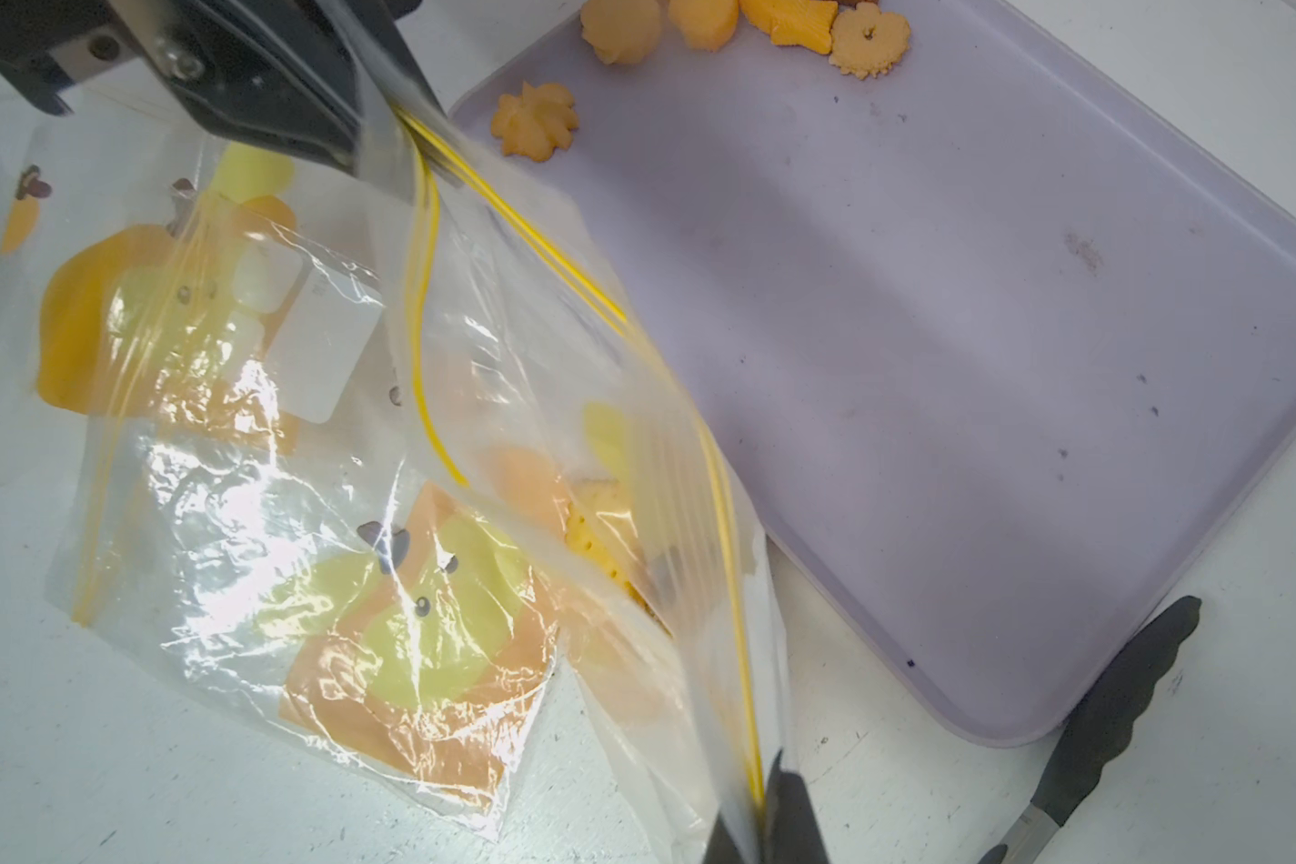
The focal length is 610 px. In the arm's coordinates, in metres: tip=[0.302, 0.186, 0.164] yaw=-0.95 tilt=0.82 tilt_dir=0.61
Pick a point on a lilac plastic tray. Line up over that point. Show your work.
Lilac plastic tray: at (999, 330)
Spot straight below the gripper: (709, 810)
Offset right in the picture ≈ 0.136 m
Offset up in the picture ≈ 0.168 m
Picture right, in the arm's axes = (cos(yaw), sin(yaw)) = (cos(-0.95), sin(-0.95)) = (0.582, -0.813)
Picture up, in the arm's axes = (-sin(yaw), cos(yaw)) = (0.813, 0.582)
Move = offset right * picture right + offset up * picture up = 0.136 * (0.582, -0.813) + 0.168 * (0.813, 0.582) = (0.216, -0.013) m
New position = tip + move = (0.302, 0.186) + (0.216, -0.013) = (0.518, 0.173) m
Length of the move = sqrt(0.216^2 + (-0.013)^2) = 0.216 m
Lined up before moving (within 0.02 m)? 0.216 >= 0.02, so no
